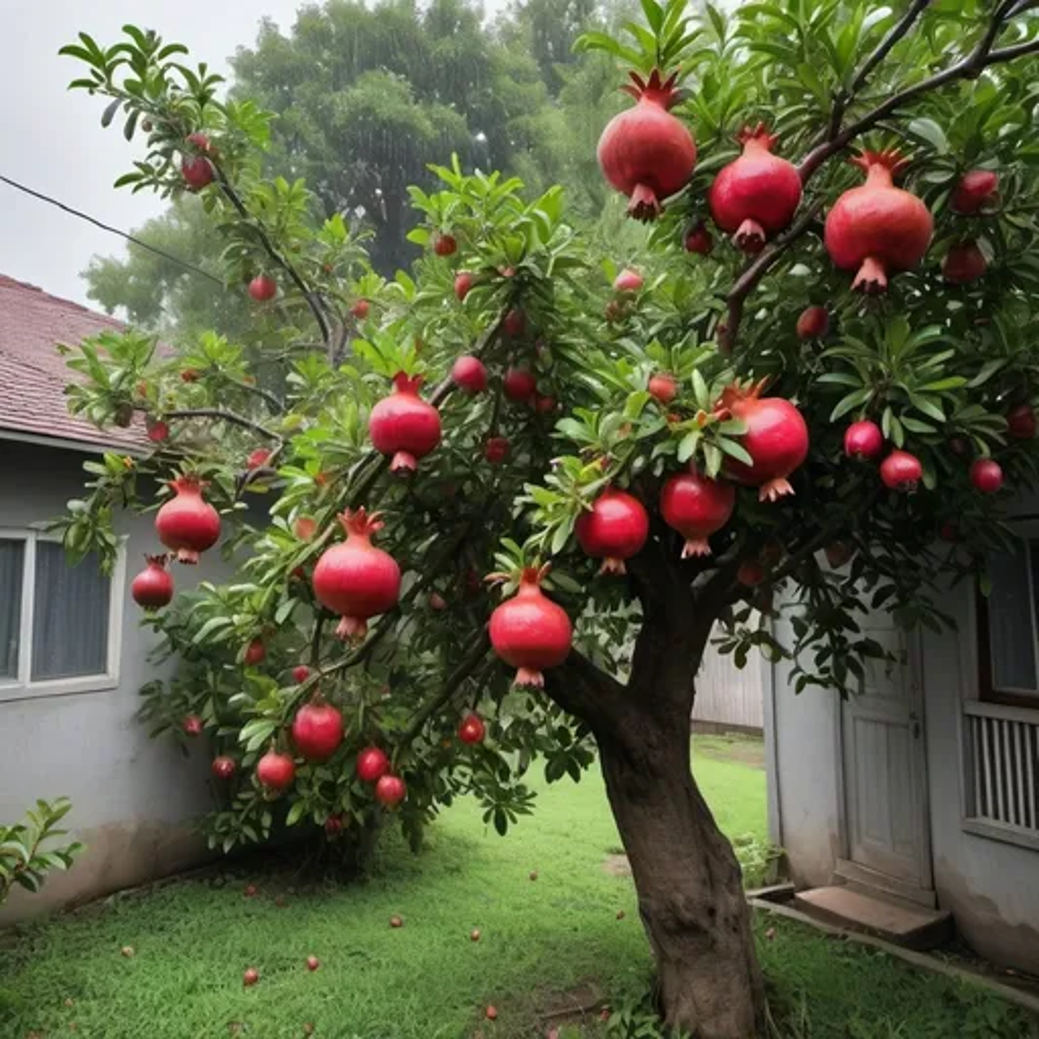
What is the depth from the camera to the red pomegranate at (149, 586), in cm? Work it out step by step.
Edges: (152, 555), (152, 611)
Physical size across the line of sight ≈ 17.5 cm
Size in pixels = 611 - 555 = 56 px
Focal length ≈ 890 px
Distance = focal length · physical size / size in pixels = 890 · 17.5 / 56 = 278.1 cm
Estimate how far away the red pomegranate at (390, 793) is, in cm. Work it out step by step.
Edges: (391, 773), (391, 809)
Physical size across the line of sight ≈ 10.7 cm
Size in pixels = 809 - 773 = 36 px
Distance = focal length · physical size / size in pixels = 890 · 10.7 / 36 = 264.5 cm
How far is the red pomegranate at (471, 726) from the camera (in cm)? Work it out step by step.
Edges: (472, 711), (472, 745)
Physical size across the line of sight ≈ 11.3 cm
Size in pixels = 745 - 711 = 34 px
Distance = focal length · physical size / size in pixels = 890 · 11.3 / 34 = 295.8 cm
